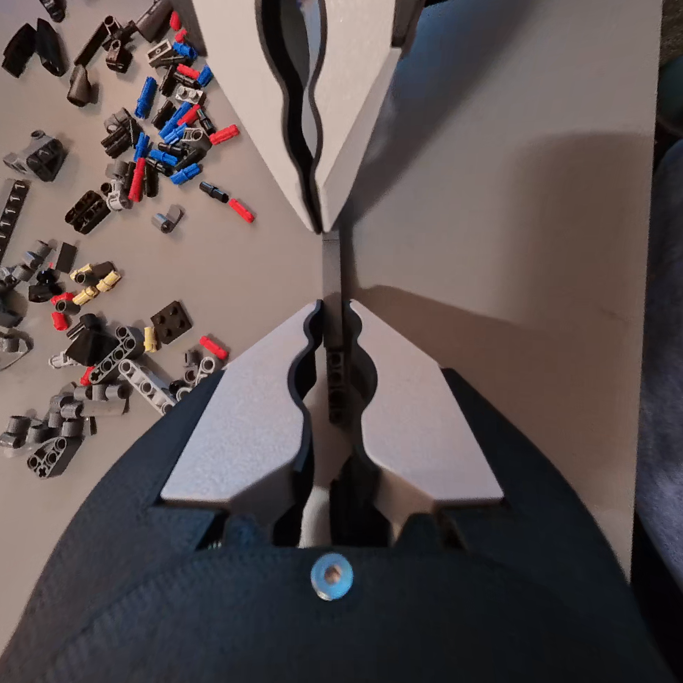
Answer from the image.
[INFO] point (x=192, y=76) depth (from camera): 185 millimetres
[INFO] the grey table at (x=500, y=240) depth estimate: 146 millimetres
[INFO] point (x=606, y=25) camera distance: 149 millimetres
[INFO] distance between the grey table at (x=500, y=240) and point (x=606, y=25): 106 millimetres
